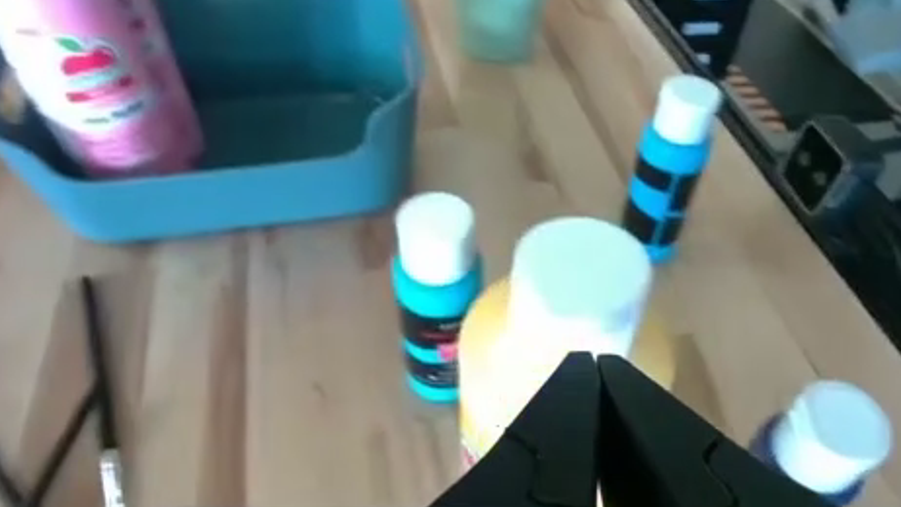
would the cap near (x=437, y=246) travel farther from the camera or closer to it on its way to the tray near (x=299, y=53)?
farther
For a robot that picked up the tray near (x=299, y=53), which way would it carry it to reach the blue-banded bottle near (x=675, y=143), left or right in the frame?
right
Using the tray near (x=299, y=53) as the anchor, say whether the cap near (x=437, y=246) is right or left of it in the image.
right
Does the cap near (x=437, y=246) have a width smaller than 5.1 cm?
yep
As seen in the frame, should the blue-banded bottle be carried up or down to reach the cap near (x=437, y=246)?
down
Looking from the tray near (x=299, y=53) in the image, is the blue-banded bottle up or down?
down
